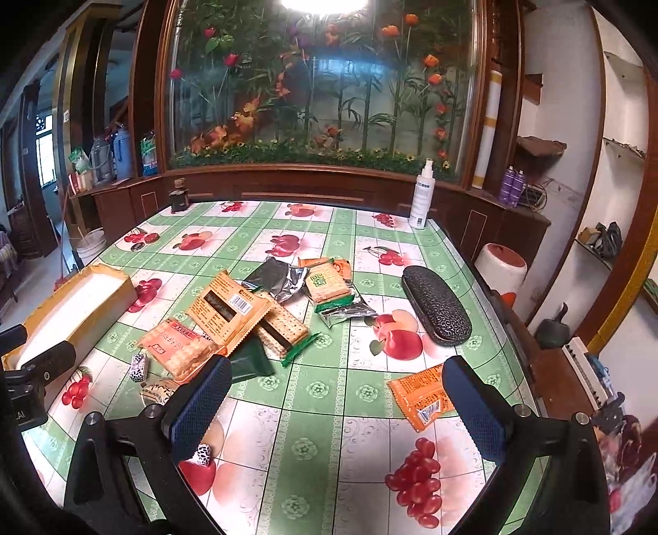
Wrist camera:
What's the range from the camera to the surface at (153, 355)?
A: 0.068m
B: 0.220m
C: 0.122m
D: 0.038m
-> B
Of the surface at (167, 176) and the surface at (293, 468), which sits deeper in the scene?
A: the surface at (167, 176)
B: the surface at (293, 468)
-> A
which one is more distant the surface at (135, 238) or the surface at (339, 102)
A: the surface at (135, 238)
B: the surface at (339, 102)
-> B
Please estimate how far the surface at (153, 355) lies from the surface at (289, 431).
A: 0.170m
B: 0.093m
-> A
